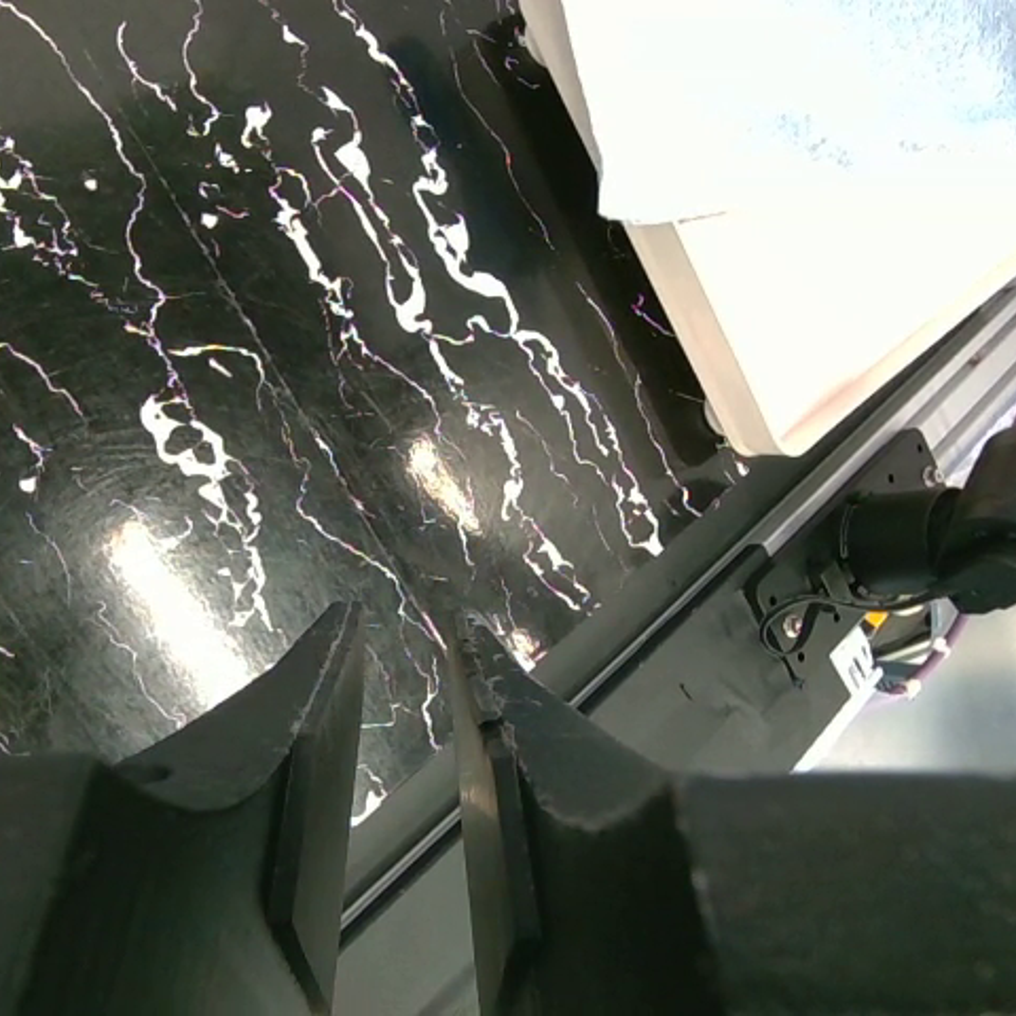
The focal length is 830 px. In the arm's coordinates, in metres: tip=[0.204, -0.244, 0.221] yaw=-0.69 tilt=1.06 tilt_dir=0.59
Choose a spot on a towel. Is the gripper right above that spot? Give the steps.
Towel: pixel (724, 104)
Going straight down, the gripper lands at: (173, 618)
Offset right in the picture: about 0.215 m
Offset up in the picture: about 0.236 m
Picture right, in the arm's axes = (cos(yaw), sin(yaw)) = (cos(-0.69), sin(-0.69)) = (0.771, -0.637)
Picture up, in the arm's axes = (-sin(yaw), cos(yaw)) = (0.637, 0.771)
Move = offset right * picture right + offset up * picture up = 0.215 * (0.771, -0.637) + 0.236 * (0.637, 0.771) = (0.316, 0.045) m
Target = tip + move = (0.204, -0.244) + (0.316, 0.045) = (0.520, -0.199) m
Distance to move = sqrt(0.316^2 + 0.045^2) = 0.319 m
Lined up (within 0.02 m)? 0.319 >= 0.02, so no
